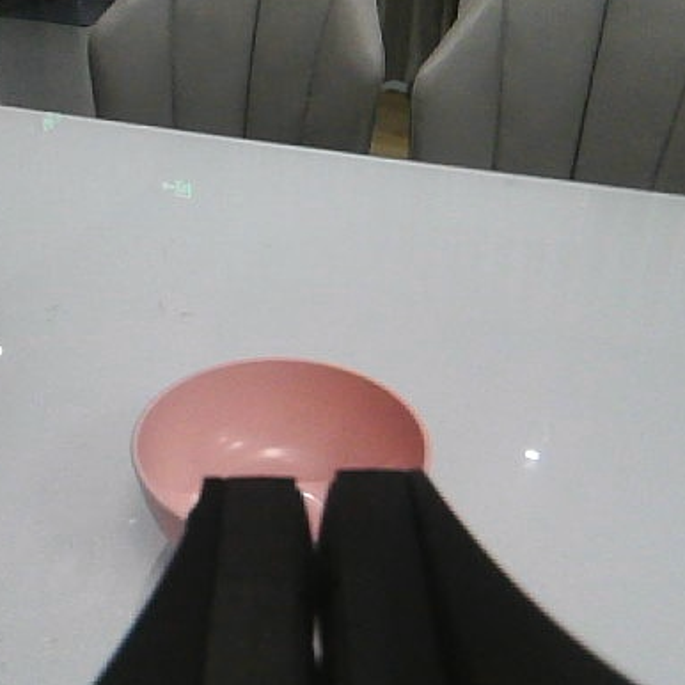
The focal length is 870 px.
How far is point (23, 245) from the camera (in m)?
0.704
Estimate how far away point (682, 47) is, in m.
1.126
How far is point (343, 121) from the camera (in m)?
1.240
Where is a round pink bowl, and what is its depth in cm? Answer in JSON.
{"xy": [302, 419], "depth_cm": 45.2}
